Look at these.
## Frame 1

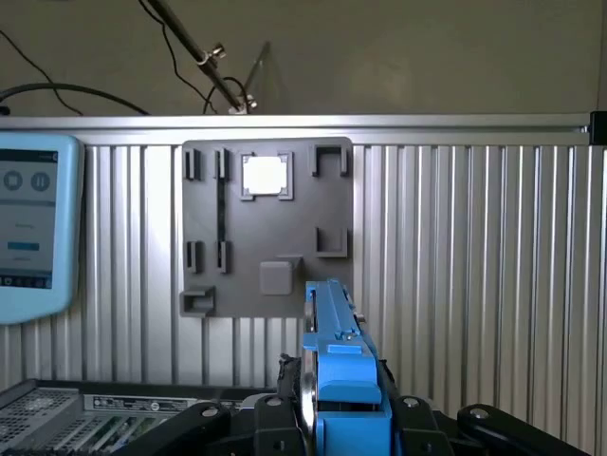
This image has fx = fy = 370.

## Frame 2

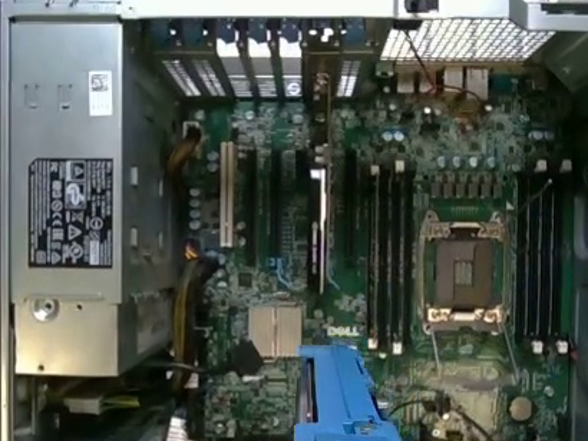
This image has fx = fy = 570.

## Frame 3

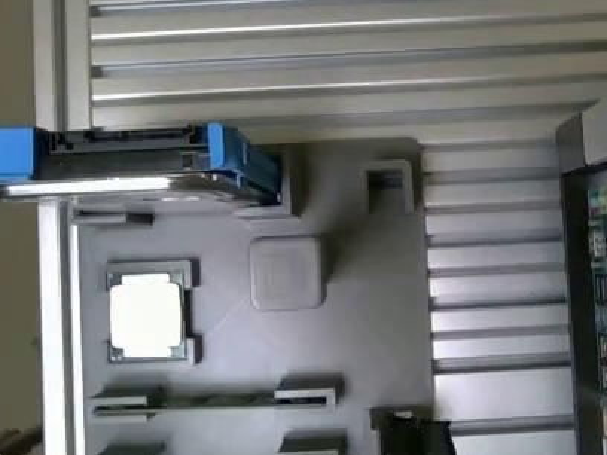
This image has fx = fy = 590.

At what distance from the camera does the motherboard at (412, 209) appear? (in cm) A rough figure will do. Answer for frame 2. Seen from the camera, the motherboard at (412, 209) lies at a depth of 47 centimetres.
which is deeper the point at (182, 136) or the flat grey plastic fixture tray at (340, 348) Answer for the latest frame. Checking the point at (182, 136) against the flat grey plastic fixture tray at (340, 348), the farther from the camera turns out to be the flat grey plastic fixture tray at (340, 348).
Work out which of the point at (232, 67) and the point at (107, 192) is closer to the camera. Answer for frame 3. Of the point at (107, 192) and the point at (232, 67), the one nearer the lens is the point at (107, 192).
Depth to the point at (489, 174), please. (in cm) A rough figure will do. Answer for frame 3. The point at (489, 174) appears at a camera distance of 36 centimetres.
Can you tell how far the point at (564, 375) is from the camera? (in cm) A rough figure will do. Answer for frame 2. Seen from the camera, the point at (564, 375) lies at a depth of 46 centimetres.
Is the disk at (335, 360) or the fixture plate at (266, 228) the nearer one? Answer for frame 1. Measured from the camera, the closer of the disk at (335, 360) and the fixture plate at (266, 228) is the disk.
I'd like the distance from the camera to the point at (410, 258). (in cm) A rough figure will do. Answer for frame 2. The point at (410, 258) appears at a camera distance of 47 centimetres.
